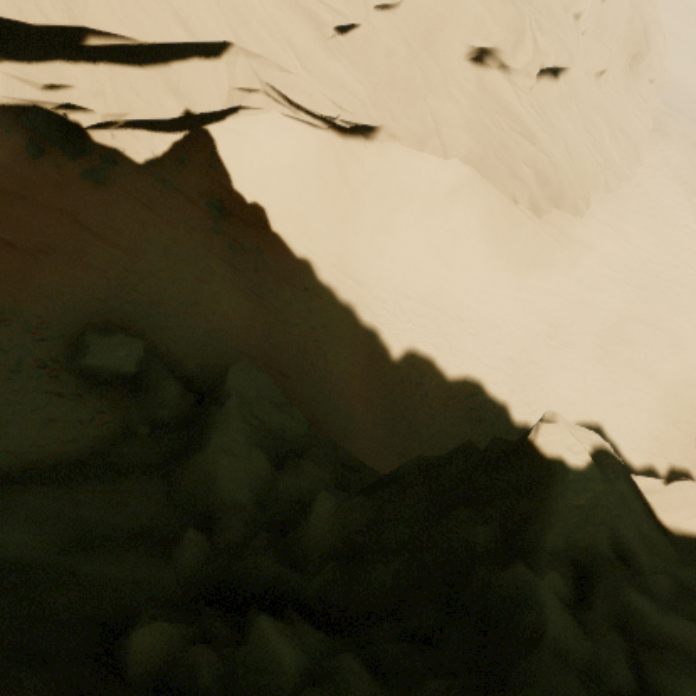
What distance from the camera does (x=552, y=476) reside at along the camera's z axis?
9072 millimetres

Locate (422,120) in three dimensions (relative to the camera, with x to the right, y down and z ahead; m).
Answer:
(3.27, -9.78, 22.59)

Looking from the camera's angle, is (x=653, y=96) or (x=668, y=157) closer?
(x=653, y=96)

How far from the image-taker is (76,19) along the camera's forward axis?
1379cm

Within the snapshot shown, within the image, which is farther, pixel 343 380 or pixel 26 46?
pixel 343 380

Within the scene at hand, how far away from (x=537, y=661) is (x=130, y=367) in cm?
1156

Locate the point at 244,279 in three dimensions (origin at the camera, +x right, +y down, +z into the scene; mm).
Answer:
(-3544, -2408, 19199)

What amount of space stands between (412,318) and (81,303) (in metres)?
12.9

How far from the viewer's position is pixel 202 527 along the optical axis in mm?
11621

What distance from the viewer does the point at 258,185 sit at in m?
20.2

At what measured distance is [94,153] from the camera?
16946 millimetres

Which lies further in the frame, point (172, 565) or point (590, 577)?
point (172, 565)

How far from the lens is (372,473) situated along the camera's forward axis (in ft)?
45.7

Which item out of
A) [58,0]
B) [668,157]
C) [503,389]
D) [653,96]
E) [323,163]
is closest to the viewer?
[58,0]

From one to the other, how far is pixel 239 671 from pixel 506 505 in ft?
16.0

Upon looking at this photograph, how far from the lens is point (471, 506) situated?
30.5ft

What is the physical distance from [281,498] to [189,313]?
7.23 m

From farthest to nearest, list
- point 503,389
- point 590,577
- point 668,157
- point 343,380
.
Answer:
point 668,157 > point 503,389 > point 343,380 > point 590,577

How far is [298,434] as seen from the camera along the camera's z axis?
46.4 feet

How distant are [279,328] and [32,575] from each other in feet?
35.0

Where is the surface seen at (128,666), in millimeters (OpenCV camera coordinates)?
(-3298, 4849, 8678)

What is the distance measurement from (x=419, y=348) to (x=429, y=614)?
596 inches

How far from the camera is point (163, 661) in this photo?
875 centimetres
